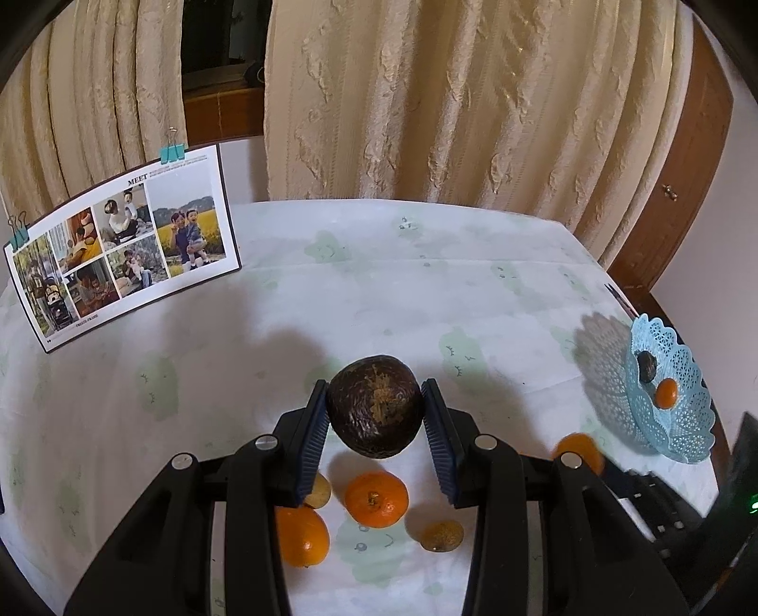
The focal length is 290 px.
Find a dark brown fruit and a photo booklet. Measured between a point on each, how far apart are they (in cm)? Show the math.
Dark brown fruit: pixel (374, 403), depth ≈ 10.6 cm
Photo booklet: pixel (151, 231), depth ≈ 22.0 cm
Difference in the image plane ≈ 25.3 cm
Depth difference = 22.0 - 10.6 = 11.4 cm
Total distance = √(difference in the image plane² + depth difference²) = √(25.3² + 11.4²) = 27.7 cm
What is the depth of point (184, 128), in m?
0.40
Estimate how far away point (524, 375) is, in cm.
25.2
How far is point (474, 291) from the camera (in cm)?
32.2
